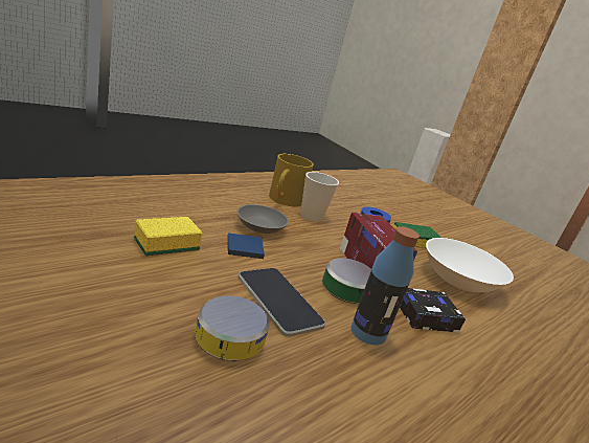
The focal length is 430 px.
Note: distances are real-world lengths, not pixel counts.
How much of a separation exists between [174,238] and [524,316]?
0.614 m

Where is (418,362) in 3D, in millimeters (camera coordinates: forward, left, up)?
(563, -165, -188)

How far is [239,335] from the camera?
1.563 ft

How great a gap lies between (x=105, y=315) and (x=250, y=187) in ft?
1.766

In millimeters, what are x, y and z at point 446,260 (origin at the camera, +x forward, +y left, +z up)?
(863, -307, -79)

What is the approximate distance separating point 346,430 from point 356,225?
396 mm

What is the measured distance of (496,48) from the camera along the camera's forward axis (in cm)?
173.9

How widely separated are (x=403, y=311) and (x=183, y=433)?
388mm

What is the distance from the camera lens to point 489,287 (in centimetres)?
73.8

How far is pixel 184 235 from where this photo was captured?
26.00 inches

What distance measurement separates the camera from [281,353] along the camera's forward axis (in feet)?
1.700

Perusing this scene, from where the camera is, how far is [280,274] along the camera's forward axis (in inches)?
26.22

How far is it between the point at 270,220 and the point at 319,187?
12.1 cm

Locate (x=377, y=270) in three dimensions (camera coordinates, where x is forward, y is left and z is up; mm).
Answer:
(545, -106, -63)

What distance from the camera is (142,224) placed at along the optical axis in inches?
25.73

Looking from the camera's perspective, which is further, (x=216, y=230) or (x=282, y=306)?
(x=216, y=230)

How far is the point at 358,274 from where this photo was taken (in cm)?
66.9

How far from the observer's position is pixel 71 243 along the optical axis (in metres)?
0.624

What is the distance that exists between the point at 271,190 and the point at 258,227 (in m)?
0.213
